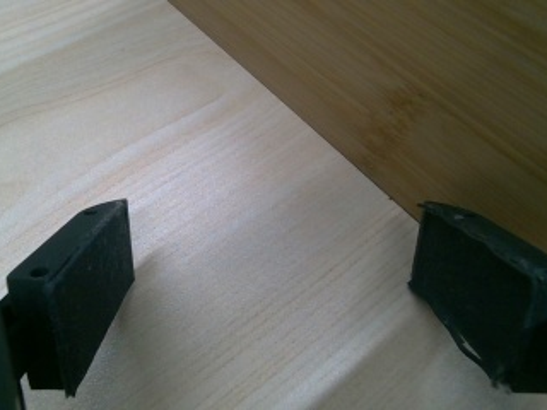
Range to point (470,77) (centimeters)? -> Approx. 10.4 cm.
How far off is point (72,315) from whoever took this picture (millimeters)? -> Approx. 66 mm.
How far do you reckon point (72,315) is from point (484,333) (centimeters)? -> Approx. 8.4 cm.
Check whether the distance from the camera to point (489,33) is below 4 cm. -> Nope.
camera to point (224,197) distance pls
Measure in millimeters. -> Approx. 145 mm.
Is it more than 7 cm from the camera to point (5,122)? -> Yep.
